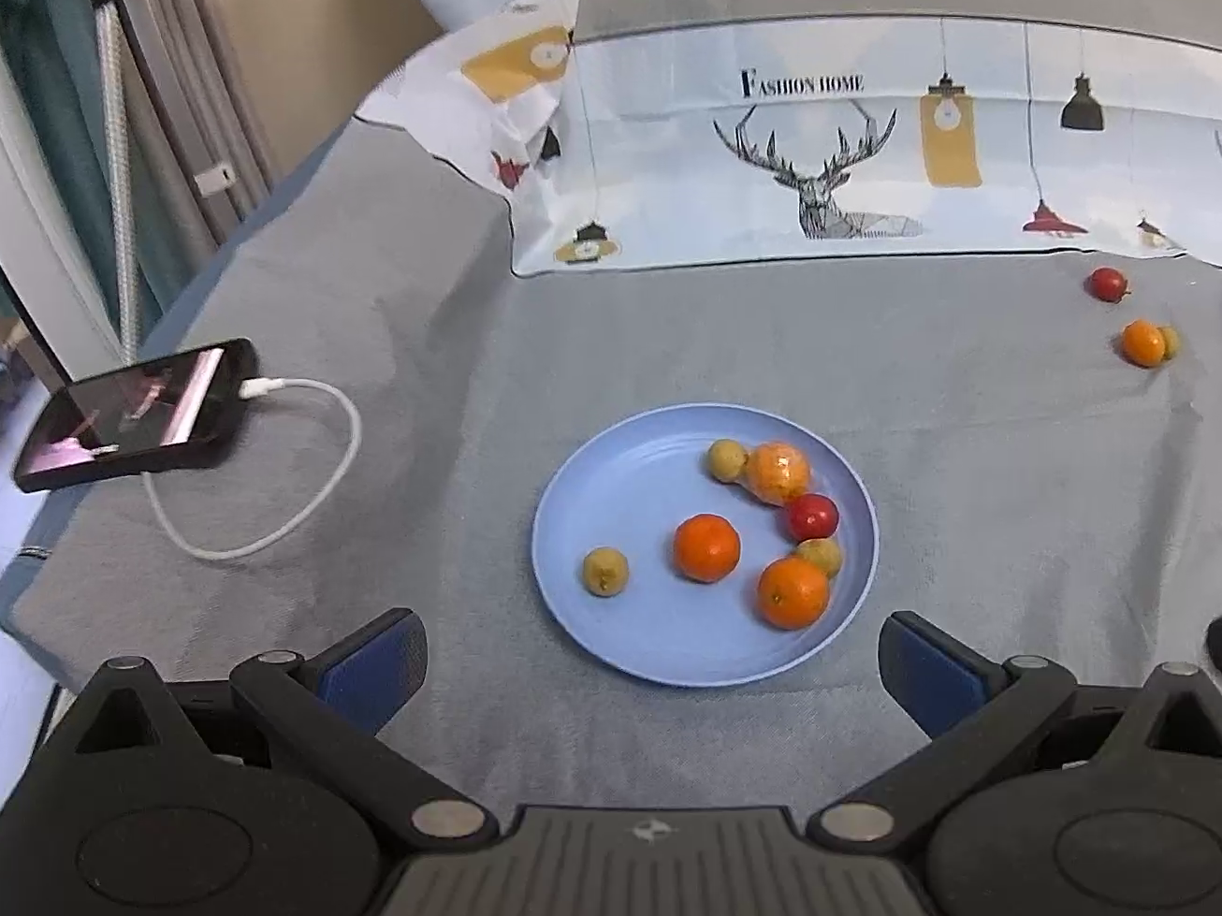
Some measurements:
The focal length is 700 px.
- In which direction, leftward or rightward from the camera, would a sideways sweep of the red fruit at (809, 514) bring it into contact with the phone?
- Leftward
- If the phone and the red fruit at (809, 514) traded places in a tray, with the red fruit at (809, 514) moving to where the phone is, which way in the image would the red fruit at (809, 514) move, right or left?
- Left
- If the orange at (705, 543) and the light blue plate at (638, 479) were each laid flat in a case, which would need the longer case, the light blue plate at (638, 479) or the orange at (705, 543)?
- The light blue plate
